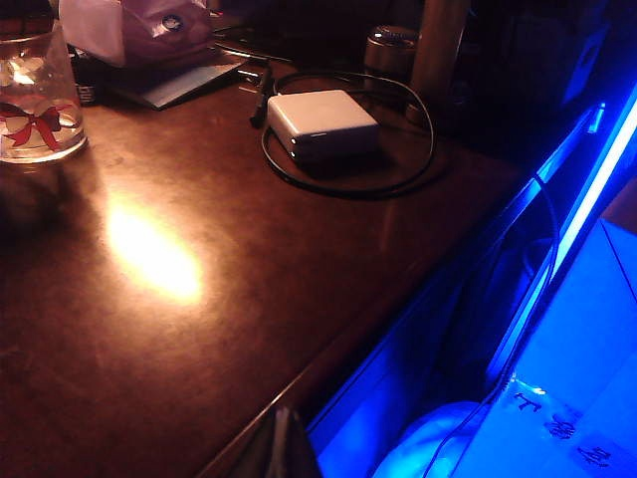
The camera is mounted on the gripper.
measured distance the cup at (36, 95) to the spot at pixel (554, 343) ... 43.4 centimeters
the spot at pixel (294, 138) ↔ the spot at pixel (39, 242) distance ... 19.4 centimeters
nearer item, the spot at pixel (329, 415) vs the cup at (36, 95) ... the spot at pixel (329, 415)
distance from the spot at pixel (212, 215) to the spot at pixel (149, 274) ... 6.7 centimeters
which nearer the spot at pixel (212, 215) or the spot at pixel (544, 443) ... the spot at pixel (212, 215)
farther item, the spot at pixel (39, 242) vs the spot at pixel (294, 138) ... the spot at pixel (294, 138)
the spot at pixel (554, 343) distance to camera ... 35.4 centimeters
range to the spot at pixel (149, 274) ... 26.7 centimeters
